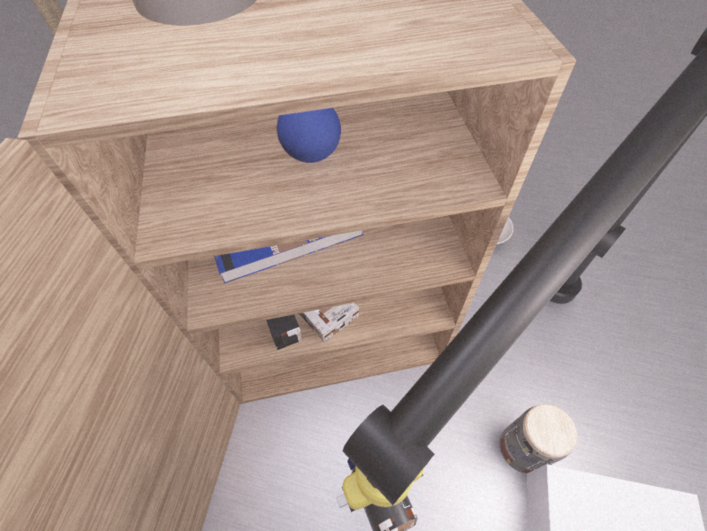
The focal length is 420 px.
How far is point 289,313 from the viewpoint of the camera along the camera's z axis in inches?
20.74

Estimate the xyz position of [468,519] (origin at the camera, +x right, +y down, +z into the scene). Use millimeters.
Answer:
(177, 389, 649)

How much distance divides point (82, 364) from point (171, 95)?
227 mm

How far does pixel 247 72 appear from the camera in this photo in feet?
1.012

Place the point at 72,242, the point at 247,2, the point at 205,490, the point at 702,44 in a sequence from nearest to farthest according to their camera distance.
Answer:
the point at 72,242 → the point at 247,2 → the point at 702,44 → the point at 205,490

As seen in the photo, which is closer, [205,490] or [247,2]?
[247,2]

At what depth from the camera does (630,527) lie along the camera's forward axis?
22.14 inches

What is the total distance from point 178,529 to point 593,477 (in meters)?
0.574

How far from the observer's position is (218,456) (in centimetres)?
67.6

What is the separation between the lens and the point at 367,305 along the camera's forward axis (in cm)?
68.7

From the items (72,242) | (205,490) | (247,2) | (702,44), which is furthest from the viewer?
(205,490)

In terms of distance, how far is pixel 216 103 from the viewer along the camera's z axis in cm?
28.8

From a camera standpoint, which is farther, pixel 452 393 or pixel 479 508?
pixel 479 508

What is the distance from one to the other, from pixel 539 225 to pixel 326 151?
707mm

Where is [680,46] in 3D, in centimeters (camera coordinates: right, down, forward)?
(106.9, -71.4, 138.2)

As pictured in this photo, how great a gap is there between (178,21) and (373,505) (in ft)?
1.890

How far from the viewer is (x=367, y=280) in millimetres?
544

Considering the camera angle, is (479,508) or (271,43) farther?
(479,508)

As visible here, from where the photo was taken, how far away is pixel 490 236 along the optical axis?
480 mm

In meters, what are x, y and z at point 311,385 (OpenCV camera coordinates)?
(-0.075, 0.215, 0.760)

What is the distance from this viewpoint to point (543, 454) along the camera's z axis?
585mm

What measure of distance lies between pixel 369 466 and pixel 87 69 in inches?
15.61

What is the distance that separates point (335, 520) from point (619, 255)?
0.783 meters
